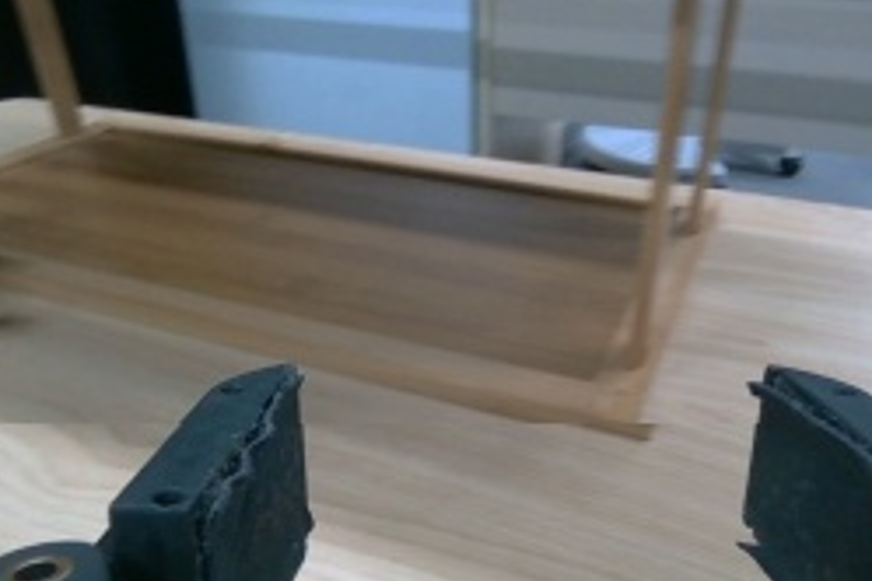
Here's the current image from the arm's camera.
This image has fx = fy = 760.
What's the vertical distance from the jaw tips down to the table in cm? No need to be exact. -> roughly 10 cm
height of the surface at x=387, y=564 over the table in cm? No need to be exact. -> roughly 0 cm
